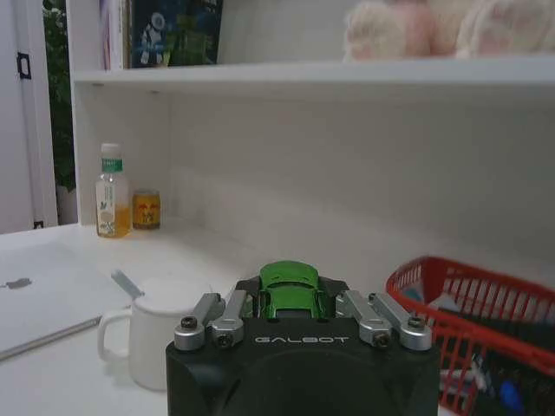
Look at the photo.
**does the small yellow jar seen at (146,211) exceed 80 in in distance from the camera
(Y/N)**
N.

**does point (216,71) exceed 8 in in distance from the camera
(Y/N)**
Y.

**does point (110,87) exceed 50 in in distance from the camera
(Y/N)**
N.

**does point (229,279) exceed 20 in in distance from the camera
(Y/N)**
Y.

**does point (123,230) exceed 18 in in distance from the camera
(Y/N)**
Y.

